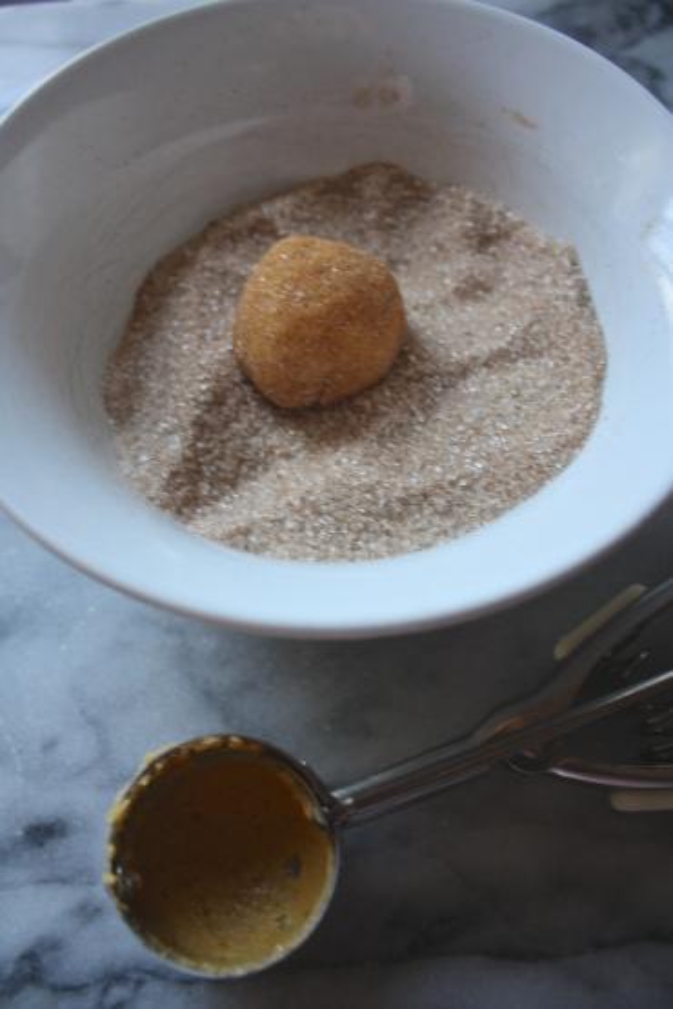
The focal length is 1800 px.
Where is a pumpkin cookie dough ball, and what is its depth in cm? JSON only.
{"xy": [317, 322], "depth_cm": 38.1}
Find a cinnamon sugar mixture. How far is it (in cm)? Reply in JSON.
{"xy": [388, 437], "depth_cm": 38.2}
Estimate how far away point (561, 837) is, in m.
0.35
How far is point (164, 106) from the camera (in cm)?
39.9
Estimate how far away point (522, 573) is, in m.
0.33
